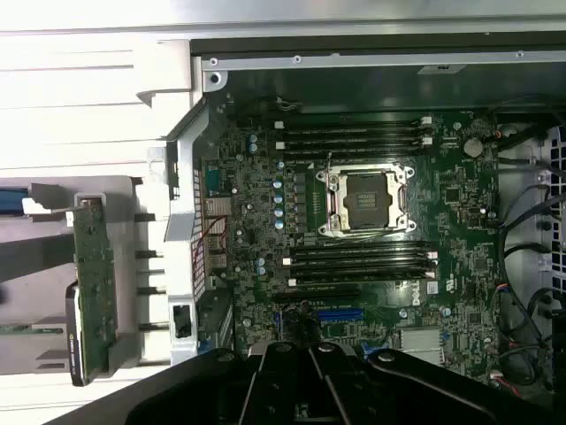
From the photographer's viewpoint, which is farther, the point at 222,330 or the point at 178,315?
the point at 222,330

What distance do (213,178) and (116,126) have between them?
12.5 centimetres

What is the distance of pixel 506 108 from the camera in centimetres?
36.0

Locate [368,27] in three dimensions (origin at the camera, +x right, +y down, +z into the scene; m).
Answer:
(0.092, -0.201, 0.367)

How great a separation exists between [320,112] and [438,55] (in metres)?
0.150

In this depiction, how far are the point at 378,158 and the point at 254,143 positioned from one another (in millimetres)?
129

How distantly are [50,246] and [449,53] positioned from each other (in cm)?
36.5

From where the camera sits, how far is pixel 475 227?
1.202ft

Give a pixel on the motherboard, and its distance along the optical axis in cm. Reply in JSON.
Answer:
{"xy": [247, 222], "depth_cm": 35.8}

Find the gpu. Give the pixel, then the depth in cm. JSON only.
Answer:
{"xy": [93, 282], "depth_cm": 31.1}

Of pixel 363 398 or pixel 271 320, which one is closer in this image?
pixel 363 398

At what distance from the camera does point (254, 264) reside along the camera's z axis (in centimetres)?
36.0

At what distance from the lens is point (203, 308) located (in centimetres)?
29.5

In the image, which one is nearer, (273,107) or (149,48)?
(149,48)

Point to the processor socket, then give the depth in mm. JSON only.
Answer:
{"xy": [366, 198], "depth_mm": 360}

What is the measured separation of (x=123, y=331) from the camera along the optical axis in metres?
0.370

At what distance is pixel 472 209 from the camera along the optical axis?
14.21 inches

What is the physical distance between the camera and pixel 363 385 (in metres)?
0.085

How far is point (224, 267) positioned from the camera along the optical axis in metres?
0.345

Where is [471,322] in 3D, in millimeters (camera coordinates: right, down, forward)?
(203, 114, 370)
